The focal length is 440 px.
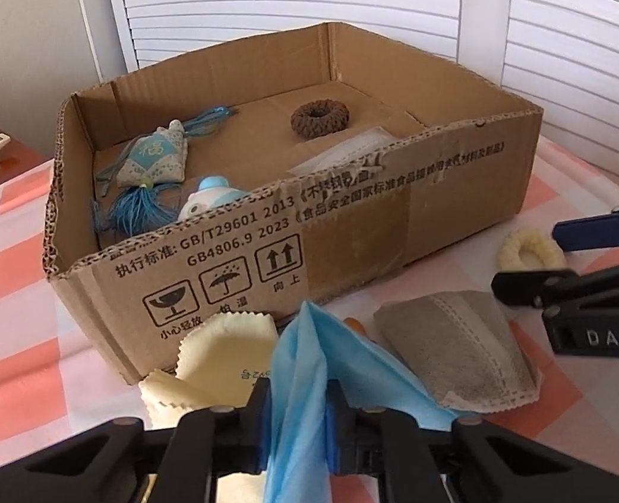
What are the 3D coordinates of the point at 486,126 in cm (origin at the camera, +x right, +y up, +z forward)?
(8.5, 6.1, 19.6)

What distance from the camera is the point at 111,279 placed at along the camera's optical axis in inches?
5.92

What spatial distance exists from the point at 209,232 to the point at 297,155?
0.154m

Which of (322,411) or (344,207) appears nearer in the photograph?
(322,411)

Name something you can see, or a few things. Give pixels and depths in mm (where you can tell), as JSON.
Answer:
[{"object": "embroidered sachet", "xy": [156, 159], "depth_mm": 280}, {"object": "blue face mask", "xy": [305, 361], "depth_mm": 129}, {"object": "cardboard box", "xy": [423, 218], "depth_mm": 215}, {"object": "grey mask", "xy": [465, 355], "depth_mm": 158}, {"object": "small blue-and-white toy", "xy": [209, 198]}, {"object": "cream scrunchie", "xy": [530, 257], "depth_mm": 236}]

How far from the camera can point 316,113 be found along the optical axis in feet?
1.106

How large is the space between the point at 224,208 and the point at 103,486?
0.112m

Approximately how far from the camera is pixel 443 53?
0.467 metres

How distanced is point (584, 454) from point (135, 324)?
202 mm

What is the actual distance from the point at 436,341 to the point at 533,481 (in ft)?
0.344

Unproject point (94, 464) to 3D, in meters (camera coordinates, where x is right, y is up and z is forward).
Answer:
(-0.040, -0.039, 0.068)

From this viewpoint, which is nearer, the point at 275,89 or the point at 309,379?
the point at 309,379

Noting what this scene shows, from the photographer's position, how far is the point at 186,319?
7.15 inches

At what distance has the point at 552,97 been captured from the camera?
14.97 inches

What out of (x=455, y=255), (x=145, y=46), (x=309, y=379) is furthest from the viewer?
(x=145, y=46)

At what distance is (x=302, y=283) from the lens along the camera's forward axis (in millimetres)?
202

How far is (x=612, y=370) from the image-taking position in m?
0.178

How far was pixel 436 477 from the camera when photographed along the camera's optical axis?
68 mm
